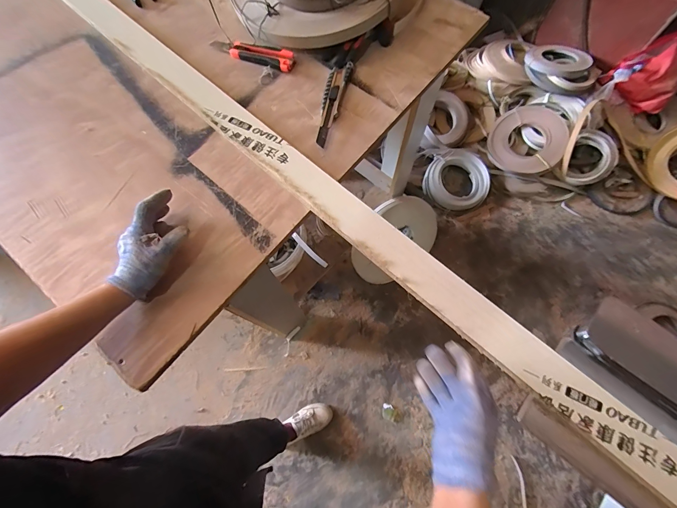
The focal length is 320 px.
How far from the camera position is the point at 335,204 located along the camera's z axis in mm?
470

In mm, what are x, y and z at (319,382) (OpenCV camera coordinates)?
(-75, 507, 1252)

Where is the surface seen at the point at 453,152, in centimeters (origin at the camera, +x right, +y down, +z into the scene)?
(53.5, -47.2, 148.2)

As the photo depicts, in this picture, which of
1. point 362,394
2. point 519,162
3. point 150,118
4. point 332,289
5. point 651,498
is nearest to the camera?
point 651,498

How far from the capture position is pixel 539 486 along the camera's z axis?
111.1 cm

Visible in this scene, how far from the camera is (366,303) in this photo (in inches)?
52.98

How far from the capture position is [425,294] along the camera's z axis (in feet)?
1.411

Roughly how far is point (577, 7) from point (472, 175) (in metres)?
0.975

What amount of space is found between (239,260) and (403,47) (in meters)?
0.510

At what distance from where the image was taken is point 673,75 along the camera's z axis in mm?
1429

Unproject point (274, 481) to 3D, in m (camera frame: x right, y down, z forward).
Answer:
(-0.229, 0.812, 1.138)

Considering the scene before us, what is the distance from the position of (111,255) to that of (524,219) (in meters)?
1.569

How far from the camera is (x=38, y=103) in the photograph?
2.000ft

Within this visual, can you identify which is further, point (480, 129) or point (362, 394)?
point (480, 129)

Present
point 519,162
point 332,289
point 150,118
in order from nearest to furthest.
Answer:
point 150,118 < point 332,289 < point 519,162

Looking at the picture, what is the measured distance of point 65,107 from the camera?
595 millimetres

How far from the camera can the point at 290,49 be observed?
1.867 ft

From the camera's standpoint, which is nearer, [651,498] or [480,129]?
[651,498]

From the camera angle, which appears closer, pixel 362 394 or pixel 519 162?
pixel 362 394

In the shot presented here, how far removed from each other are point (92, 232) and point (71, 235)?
0.036 m

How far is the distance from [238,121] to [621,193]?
182.1 centimetres

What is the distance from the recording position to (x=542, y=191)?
1.496m

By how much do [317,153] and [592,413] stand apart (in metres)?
0.506
